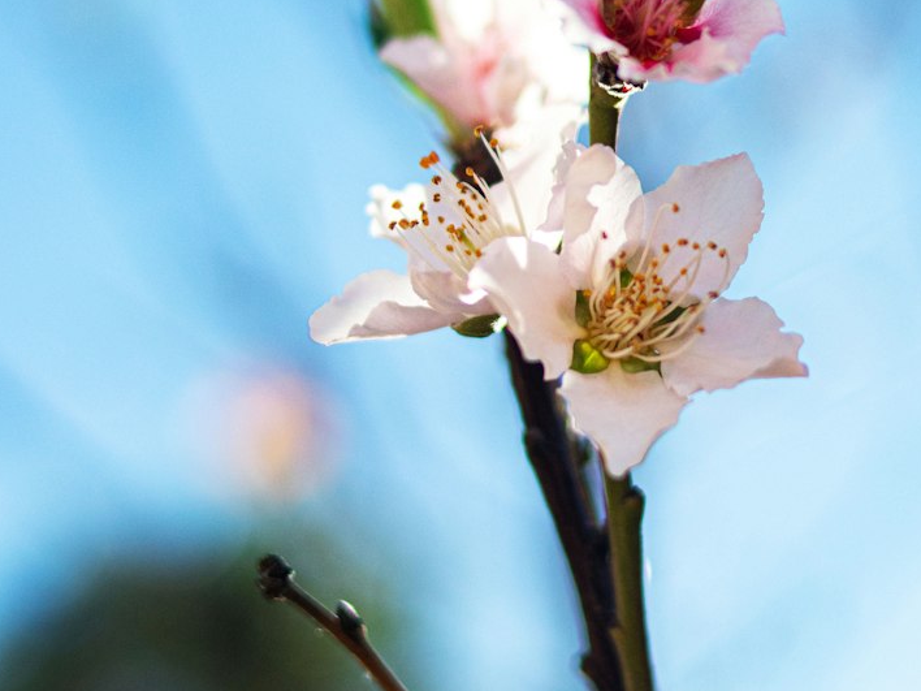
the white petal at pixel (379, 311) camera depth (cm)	17.5
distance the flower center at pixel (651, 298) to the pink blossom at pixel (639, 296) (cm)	0.1
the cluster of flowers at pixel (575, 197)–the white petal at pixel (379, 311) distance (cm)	2.4
